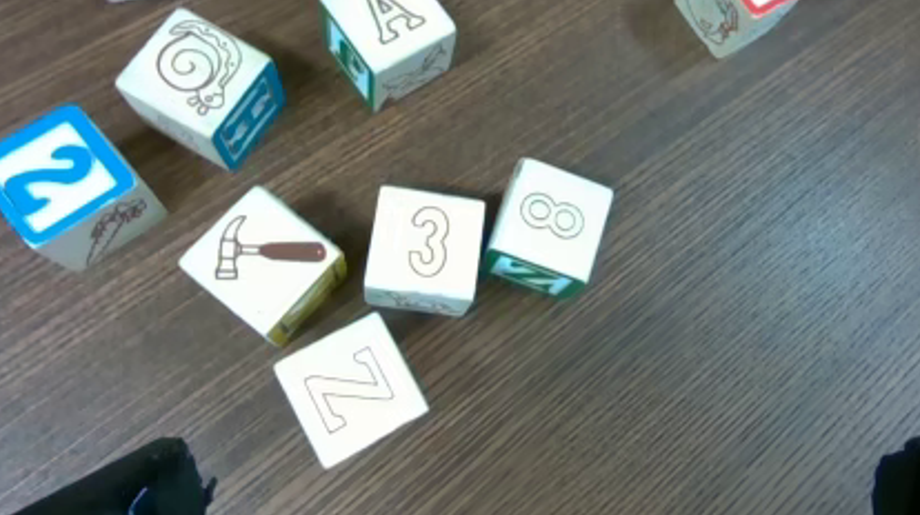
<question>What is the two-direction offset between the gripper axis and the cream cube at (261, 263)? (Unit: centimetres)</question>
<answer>7.7 left, 2.2 down</answer>
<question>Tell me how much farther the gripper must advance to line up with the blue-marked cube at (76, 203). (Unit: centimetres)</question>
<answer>9.9</answer>
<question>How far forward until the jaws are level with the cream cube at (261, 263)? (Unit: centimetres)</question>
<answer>9.7</answer>
